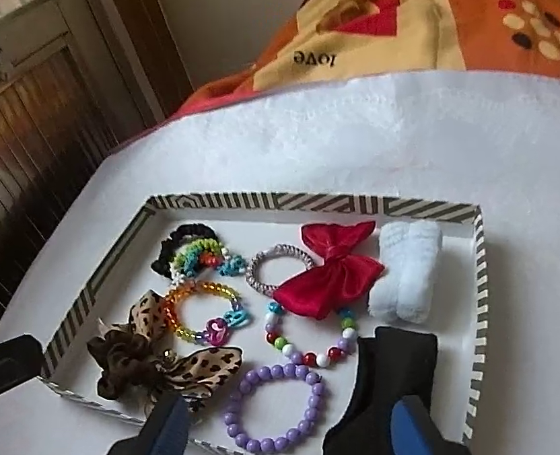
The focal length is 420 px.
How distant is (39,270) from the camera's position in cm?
44.7

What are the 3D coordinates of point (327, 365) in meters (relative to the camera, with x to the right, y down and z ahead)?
(0.032, 0.093, 0.267)

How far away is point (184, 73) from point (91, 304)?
661 millimetres

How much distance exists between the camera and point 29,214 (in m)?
0.56

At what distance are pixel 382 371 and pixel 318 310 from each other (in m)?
0.07

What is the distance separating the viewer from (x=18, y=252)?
541 mm

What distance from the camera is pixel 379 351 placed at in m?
0.25

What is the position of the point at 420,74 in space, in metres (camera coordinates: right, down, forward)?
(0.153, -0.175, 0.420)

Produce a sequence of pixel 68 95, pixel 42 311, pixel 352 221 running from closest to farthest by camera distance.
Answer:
pixel 352 221
pixel 42 311
pixel 68 95

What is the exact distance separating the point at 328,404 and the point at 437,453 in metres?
0.18

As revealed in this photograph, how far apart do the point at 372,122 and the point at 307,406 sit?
0.29 meters

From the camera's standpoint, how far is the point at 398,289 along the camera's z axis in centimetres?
26.6

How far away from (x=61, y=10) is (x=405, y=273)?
0.69 metres

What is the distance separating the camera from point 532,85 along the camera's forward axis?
376 millimetres

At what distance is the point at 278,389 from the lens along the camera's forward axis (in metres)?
0.27

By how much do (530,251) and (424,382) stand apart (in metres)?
0.17

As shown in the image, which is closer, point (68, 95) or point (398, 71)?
point (398, 71)

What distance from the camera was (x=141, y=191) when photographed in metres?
0.49

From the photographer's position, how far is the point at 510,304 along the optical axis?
0.883 ft

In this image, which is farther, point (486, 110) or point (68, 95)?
point (68, 95)

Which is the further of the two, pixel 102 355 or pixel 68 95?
pixel 68 95

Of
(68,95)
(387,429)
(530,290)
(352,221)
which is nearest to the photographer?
(387,429)

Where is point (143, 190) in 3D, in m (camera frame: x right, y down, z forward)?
(-0.169, -0.049, 0.493)
